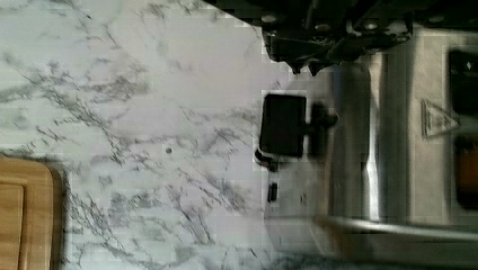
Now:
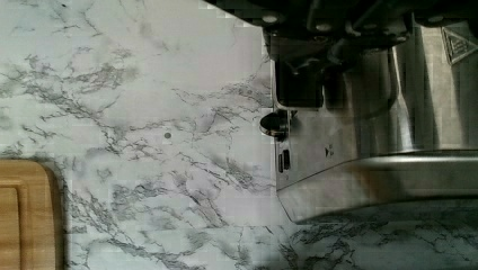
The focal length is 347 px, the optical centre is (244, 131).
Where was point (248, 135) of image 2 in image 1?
[245, 159]
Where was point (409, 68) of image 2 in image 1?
[384, 137]
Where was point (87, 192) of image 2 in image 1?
[87, 197]
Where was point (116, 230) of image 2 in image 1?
[110, 235]
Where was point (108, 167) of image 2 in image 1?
[110, 175]
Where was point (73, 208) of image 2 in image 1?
[73, 210]
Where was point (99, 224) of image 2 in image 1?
[95, 227]
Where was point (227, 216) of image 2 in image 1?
[214, 234]
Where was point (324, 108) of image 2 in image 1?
[304, 158]
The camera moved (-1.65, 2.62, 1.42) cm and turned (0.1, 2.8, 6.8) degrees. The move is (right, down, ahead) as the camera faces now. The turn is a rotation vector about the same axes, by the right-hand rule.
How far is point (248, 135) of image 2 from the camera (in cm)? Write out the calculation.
Match in image 1: (245, 159)
Lens distortion: small
With the camera's turn undone = (245, 159) rotated by (-0.1, -2.8, -6.8) degrees = (231, 160)
Parallax in y = 160 − 135 = 25 px
Pixels from centre = 160 − 131 = 29 px
Depth = (focal length × move down − pixels from centre × move ahead) / parallax = (347 × 2.62 − 29 × 1.42) / 25 = (909.14 − 41.18) / 25 = 867.96 / 25 = 34.7 cm
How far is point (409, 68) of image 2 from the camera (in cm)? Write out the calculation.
Match in image 1: (384, 137)
Lens distortion: small
With the camera's turn undone = (384, 137) rotated by (-0.1, -2.8, -6.8) degrees = (364, 122)
Parallax in y = 122 − 68 = 54 px
Pixels from centre = 122 − 131 = -9 px
Depth = (focal length × move down − pixels from centre × move ahead) / parallax = (347 × 2.62 − (-9) × 1.42) / 54 = (909.14 − (-12.78)) / 54 = 921.92 / 54 = 17.1 cm
